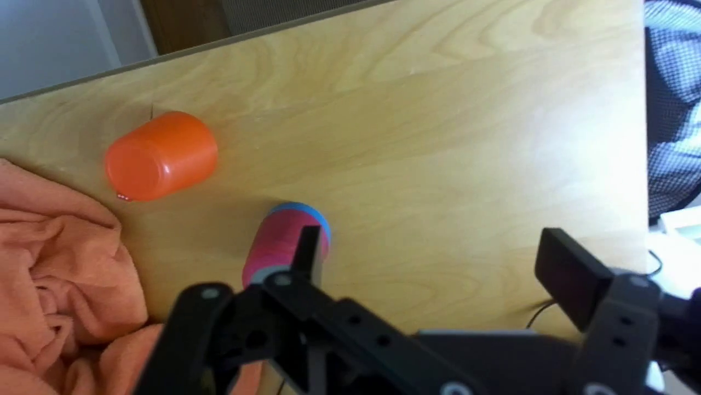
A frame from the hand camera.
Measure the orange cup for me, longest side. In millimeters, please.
101

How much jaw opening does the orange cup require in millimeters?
63

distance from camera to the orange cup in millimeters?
335

